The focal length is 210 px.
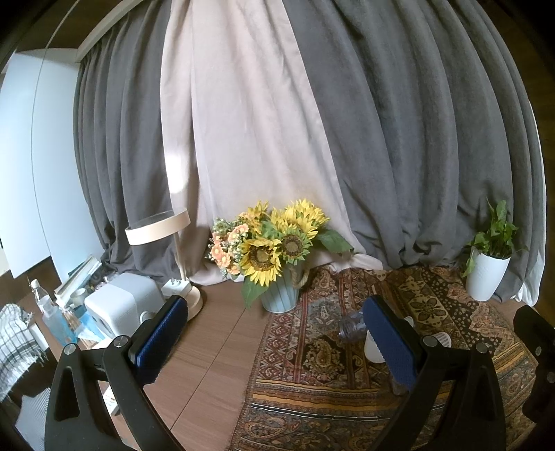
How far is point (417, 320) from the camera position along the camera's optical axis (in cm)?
40.9

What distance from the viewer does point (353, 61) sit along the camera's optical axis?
1.127 ft

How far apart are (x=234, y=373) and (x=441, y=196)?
24.72 inches

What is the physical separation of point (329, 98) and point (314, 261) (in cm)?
46.0

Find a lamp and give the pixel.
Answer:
(168, 227)

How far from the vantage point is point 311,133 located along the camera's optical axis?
1.669ft

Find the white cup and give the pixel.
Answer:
(373,349)

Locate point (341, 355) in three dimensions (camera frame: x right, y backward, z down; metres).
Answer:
(0.136, -0.376, 0.248)

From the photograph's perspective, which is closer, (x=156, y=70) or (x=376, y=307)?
(x=376, y=307)

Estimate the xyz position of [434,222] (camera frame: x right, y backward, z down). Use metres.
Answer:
(0.422, -0.452, -0.034)

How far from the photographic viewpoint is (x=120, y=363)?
2.02 inches

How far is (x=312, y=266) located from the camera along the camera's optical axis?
623 mm

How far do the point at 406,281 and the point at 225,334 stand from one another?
1.783 ft

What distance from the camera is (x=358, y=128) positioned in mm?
436

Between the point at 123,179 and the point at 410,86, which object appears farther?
the point at 123,179

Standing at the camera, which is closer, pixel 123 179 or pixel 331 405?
pixel 331 405

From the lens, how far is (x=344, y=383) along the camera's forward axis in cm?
30.8

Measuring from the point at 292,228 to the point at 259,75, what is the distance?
40.6 cm

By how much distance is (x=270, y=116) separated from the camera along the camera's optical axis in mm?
484
